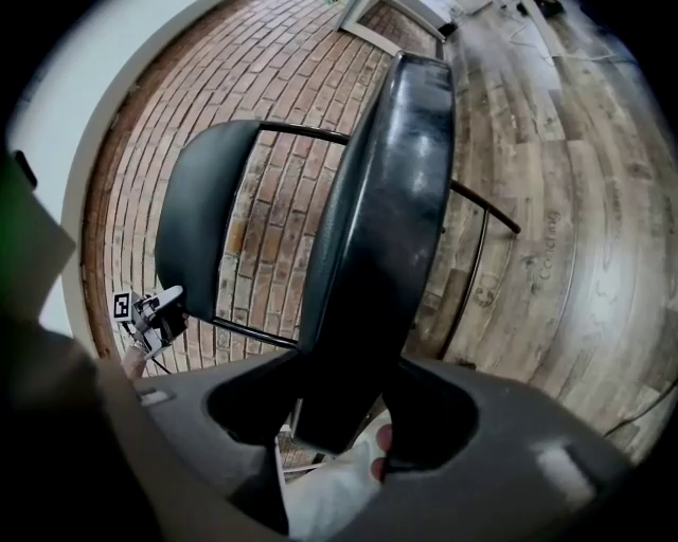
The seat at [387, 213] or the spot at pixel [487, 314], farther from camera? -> the spot at pixel [487, 314]
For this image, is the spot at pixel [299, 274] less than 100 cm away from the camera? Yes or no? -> yes
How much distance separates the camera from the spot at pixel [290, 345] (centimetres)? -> about 58 cm
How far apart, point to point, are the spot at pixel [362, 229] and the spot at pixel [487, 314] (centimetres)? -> about 57 cm
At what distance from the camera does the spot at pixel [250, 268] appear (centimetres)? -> about 48 cm
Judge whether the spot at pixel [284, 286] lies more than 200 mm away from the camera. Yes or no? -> yes
